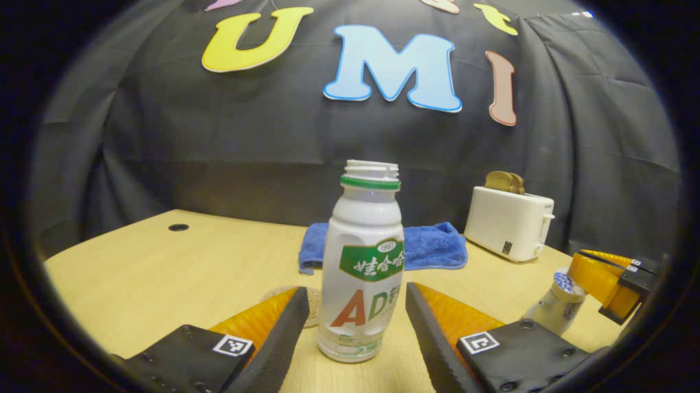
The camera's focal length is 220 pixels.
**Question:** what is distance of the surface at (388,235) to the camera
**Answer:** 12.1 cm

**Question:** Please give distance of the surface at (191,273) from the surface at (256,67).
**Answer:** 56.6 cm

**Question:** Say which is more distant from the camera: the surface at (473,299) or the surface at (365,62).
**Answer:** the surface at (365,62)

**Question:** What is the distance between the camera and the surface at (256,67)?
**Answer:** 44.3 cm

